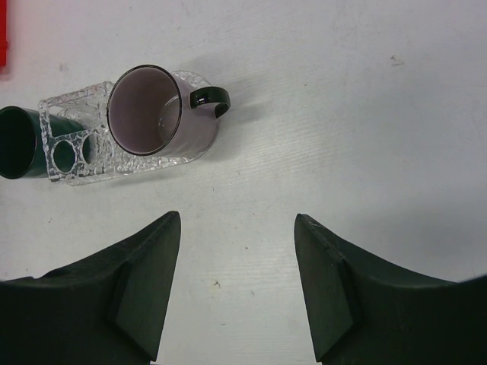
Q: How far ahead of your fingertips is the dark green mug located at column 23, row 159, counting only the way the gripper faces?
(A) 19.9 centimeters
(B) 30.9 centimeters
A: (A)
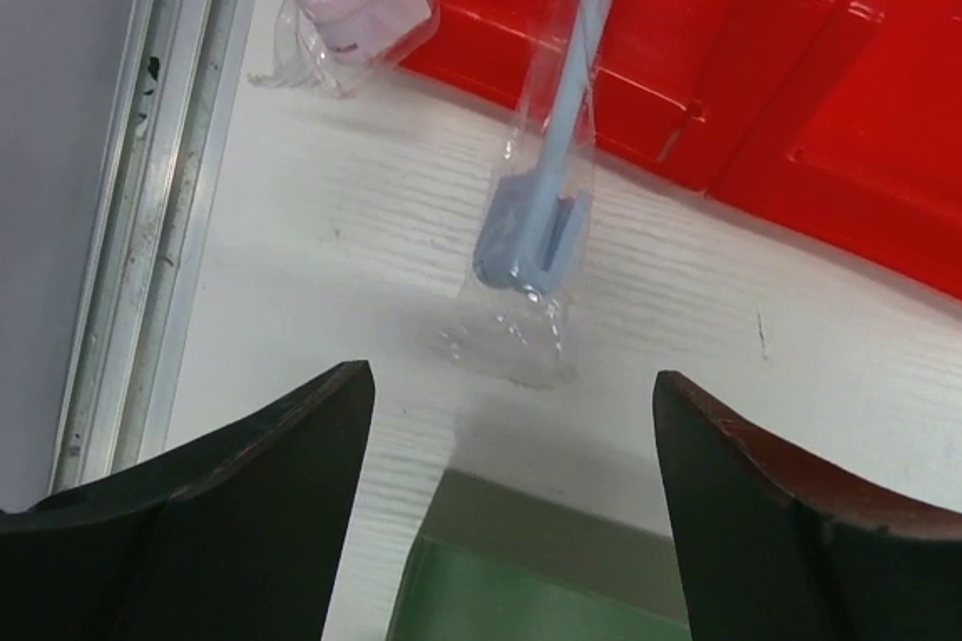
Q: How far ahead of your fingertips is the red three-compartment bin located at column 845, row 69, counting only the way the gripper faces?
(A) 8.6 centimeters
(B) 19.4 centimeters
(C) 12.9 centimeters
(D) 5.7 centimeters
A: (D)
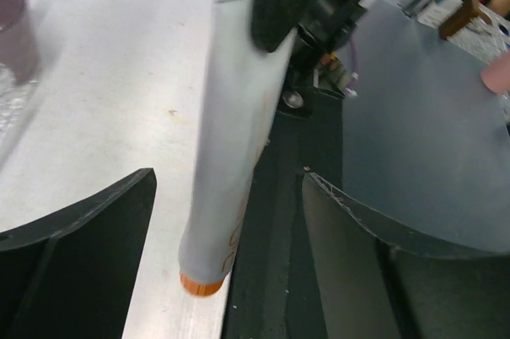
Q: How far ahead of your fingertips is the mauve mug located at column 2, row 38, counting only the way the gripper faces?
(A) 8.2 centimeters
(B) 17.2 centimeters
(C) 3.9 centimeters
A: (B)
